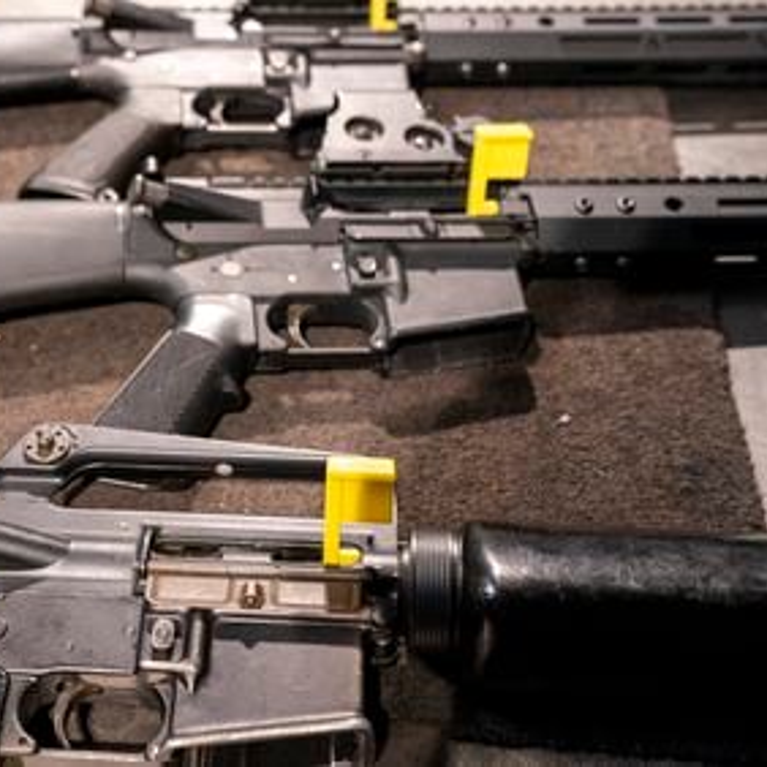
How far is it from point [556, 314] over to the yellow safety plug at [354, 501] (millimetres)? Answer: Around 255 mm.
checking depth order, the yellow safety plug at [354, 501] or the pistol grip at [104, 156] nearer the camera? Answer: The yellow safety plug is in front.
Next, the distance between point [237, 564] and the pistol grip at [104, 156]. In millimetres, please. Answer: Around 285 mm, point to point.
